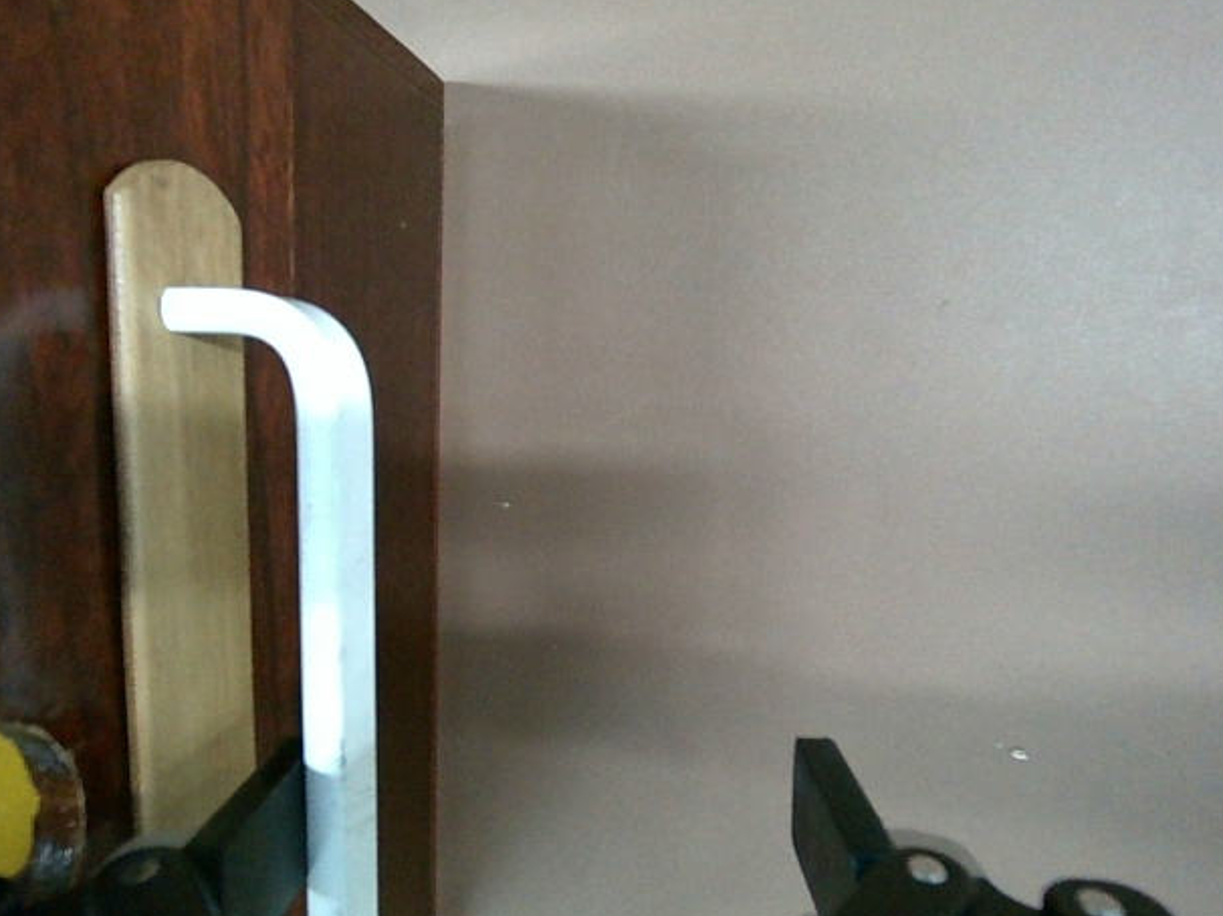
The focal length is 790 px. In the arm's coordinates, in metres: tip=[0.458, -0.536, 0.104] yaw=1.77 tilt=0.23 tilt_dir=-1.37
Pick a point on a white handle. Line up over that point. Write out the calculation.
White handle: pixel (315, 348)
Going straight down, the gripper lands at: (659, 629)
Error right in the picture ≈ -0.029 m
Error up in the picture ≈ 0.088 m
Picture right, in the arm's axes = (cos(yaw), sin(yaw)) = (cos(1.77), sin(1.77)) = (-0.198, 0.980)
Picture up, in the arm's axes = (-sin(yaw), cos(yaw)) = (-0.980, -0.198)
Move = error right × picture right + error up × picture up = -0.029 × (-0.198, 0.980) + 0.088 × (-0.980, -0.198) = (-0.080, -0.046) m
New position = tip + move = (0.458, -0.536) + (-0.080, -0.046) = (0.378, -0.582) m
Distance to move = √((-0.080)² + (-0.046)²) = 0.092 m
Lined up already (within 0.02 m)? 0.092 ≥ 0.02, so no
